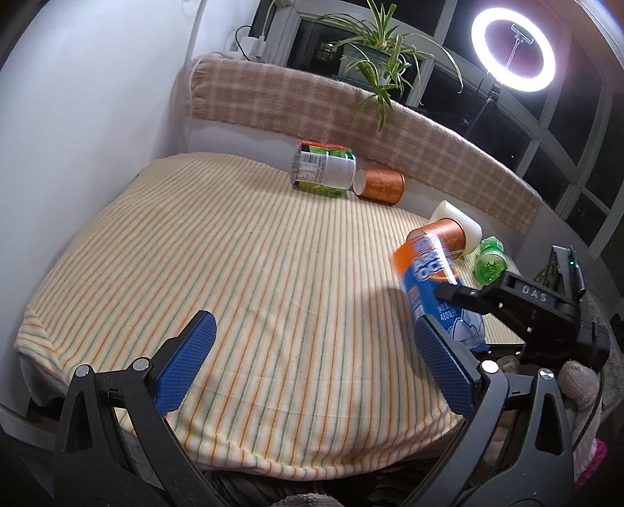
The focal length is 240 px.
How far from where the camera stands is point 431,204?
0.49 m

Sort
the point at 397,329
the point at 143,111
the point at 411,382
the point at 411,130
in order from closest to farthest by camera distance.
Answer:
the point at 411,382 → the point at 397,329 → the point at 143,111 → the point at 411,130

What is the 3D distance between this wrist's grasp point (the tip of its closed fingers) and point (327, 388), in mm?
86

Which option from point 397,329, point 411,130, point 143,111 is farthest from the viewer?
point 411,130

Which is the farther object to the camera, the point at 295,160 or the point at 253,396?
the point at 295,160

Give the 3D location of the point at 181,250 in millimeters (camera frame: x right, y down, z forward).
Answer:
(-136, 4, 222)

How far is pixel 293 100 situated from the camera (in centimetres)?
38.5

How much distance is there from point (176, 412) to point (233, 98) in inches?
19.13

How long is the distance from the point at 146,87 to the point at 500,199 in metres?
0.79

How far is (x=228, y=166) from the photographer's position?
390 mm

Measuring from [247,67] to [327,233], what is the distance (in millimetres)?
348

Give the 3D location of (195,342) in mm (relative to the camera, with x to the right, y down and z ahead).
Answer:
(-49, 40, 85)

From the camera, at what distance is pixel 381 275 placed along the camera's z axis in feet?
0.95

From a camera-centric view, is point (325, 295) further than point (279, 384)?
Yes

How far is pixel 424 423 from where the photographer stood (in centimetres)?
15.2

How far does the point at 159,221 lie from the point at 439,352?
0.29m

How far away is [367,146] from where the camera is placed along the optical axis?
433mm

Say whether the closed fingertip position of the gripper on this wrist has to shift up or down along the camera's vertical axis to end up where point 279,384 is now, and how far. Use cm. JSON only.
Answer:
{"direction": "down", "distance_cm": 6.9}

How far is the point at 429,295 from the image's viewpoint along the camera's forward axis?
19.2cm

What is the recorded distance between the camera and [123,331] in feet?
0.46

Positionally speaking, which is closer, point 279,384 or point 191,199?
point 279,384

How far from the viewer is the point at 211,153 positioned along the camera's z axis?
414mm

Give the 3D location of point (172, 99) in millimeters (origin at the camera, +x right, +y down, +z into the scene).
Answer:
(-282, -296, 353)

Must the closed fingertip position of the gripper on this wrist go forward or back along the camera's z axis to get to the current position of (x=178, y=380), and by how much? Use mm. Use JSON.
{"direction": "back", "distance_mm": 63}

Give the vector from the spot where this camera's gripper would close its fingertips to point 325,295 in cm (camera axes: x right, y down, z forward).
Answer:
(1.3, 1.5, 10.9)

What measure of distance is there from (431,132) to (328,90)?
0.21 meters

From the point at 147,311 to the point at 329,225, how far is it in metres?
0.26
